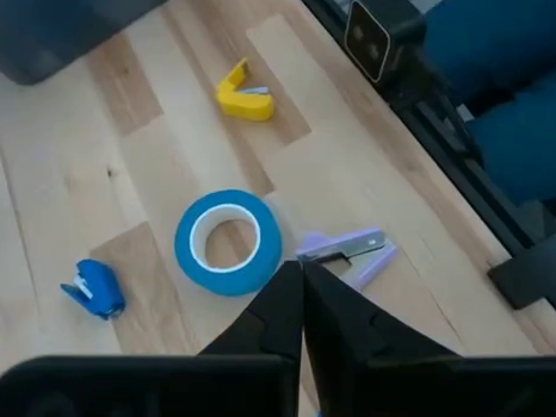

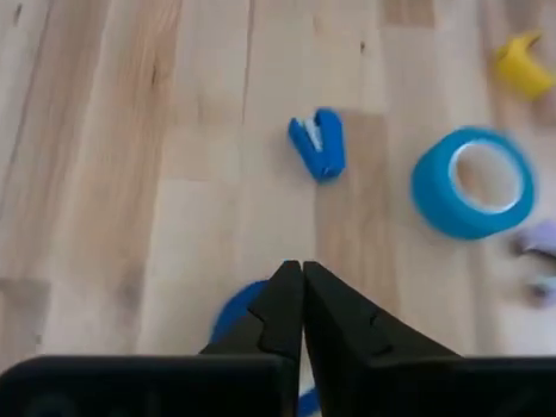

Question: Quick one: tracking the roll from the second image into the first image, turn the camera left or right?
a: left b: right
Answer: a

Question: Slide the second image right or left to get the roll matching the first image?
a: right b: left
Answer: b

